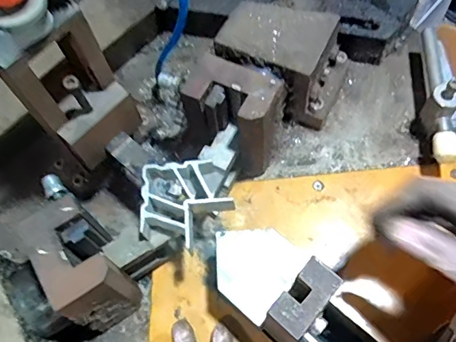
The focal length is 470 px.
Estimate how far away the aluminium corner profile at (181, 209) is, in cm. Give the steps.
Edge pixels: (140, 206), (235, 206)
True size ~ 8.6 cm
Size in the image = 235 - 140 = 95 px
Distance = focal length * true size / size in the image = 470 * 8.6 / 95 = 42.5 cm
